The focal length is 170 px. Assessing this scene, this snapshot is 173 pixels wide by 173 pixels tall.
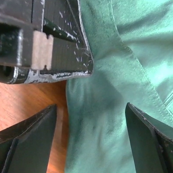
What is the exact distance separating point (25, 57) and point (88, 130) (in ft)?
0.415

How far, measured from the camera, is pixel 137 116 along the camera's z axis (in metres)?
0.112

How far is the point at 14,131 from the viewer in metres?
0.087

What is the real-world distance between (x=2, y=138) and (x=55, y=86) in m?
0.075

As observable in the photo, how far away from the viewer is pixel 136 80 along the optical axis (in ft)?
0.476

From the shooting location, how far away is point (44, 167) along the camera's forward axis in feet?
0.381

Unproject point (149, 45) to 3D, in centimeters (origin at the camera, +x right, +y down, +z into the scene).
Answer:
(5.3, -3.4, 14.1)

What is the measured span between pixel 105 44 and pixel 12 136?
95 millimetres

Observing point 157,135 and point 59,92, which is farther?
point 59,92

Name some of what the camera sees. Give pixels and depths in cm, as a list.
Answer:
- napkin (144, 45): 14.0 cm

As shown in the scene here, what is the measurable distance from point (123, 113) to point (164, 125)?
6.5 cm

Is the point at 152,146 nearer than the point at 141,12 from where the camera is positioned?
Yes

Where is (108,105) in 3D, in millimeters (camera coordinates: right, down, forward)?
(20, 17, 156)

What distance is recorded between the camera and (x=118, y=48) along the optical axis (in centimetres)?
13.6

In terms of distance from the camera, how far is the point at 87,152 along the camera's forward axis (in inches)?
6.74

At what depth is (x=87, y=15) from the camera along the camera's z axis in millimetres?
132

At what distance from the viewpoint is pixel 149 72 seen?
147mm

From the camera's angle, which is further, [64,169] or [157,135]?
[64,169]
